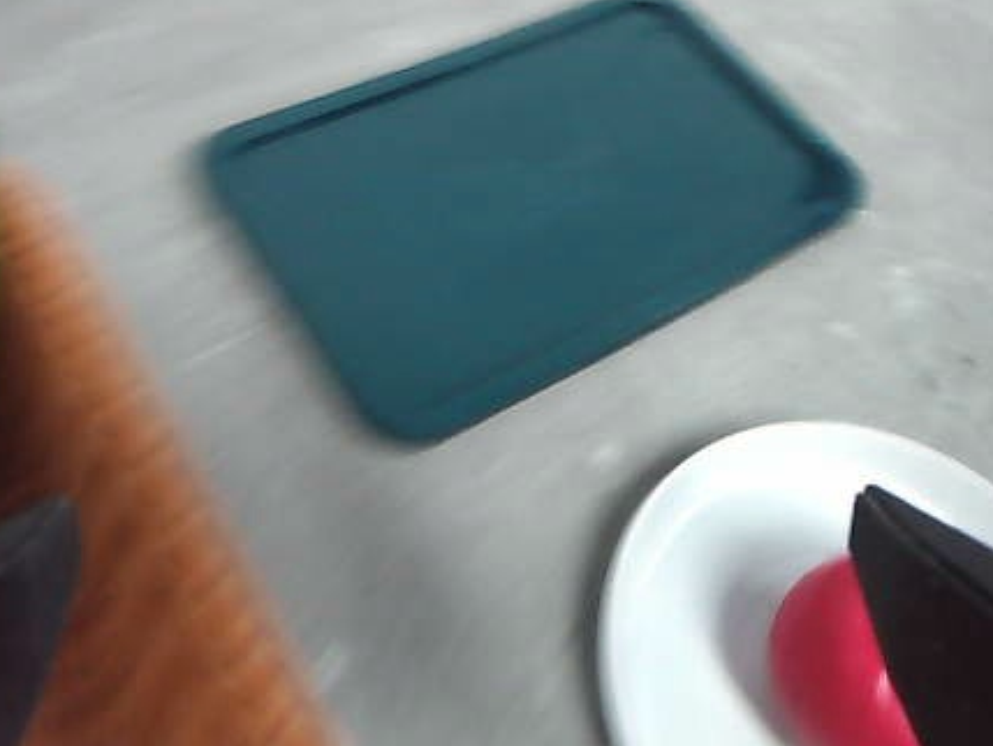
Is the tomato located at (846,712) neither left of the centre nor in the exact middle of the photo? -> Yes.
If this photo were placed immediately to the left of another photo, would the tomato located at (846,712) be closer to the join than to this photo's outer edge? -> Yes.
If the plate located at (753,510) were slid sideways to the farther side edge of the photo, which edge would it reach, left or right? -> Left.
